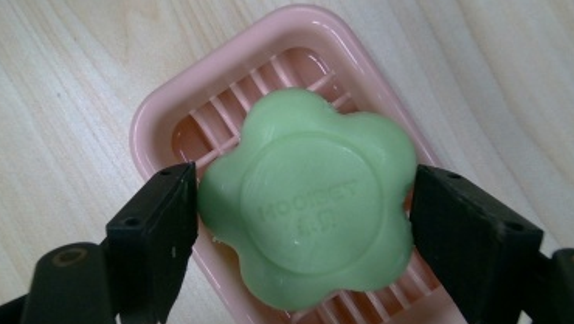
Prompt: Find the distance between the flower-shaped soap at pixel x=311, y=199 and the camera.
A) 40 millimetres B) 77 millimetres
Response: B

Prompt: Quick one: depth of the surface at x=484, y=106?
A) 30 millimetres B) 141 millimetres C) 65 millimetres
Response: B

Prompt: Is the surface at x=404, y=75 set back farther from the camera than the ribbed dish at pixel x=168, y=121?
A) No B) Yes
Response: B

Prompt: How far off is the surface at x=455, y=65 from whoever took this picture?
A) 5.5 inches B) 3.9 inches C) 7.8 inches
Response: A

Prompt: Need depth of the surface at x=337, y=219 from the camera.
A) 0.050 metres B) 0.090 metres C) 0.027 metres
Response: B

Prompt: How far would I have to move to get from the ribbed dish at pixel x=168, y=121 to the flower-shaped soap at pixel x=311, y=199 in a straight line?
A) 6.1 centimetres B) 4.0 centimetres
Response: A

